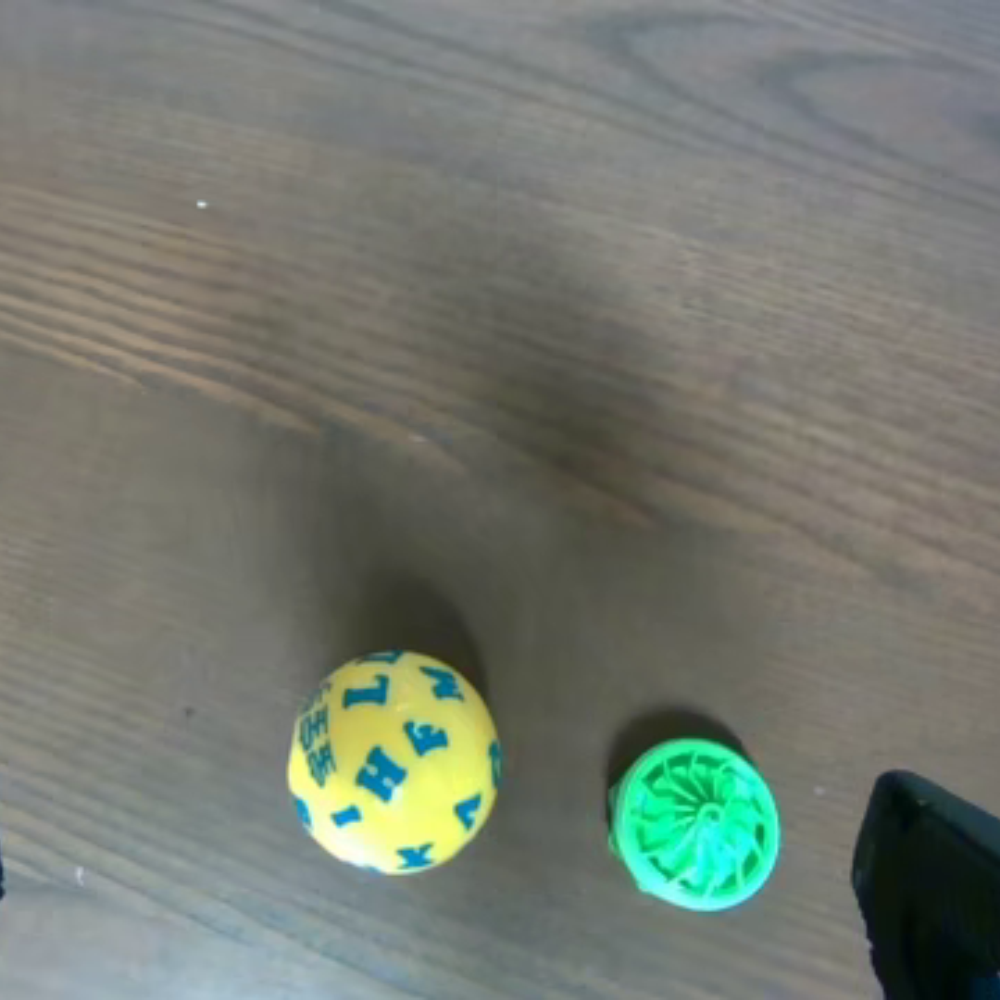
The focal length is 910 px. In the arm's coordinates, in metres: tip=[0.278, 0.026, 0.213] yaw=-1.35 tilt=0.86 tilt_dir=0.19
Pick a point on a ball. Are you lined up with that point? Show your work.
Ball: at (393, 773)
Where the gripper would land if it went straight down: (381, 862)
Gap right in the image: about 0.003 m
Gap up in the image: about 0.023 m
Image right, in the arm's axes = (cos(yaw), sin(yaw)) = (cos(-1.35), sin(-1.35)) = (0.219, -0.976)
Image up, in the arm's axes = (-sin(yaw), cos(yaw)) = (0.976, 0.219)
Move = gap right * image right + gap up * image up = 0.003 * (0.219, -0.976) + 0.023 * (0.976, 0.219) = (0.023, 0.002) m
Target = tip + move = (0.278, 0.026) + (0.023, 0.002) = (0.301, 0.028) m
Length of the move = sqrt(0.023^2 + 0.002^2) = 0.023 m
Lined up (within 0.02 m)? 0.023 >= 0.02, so no
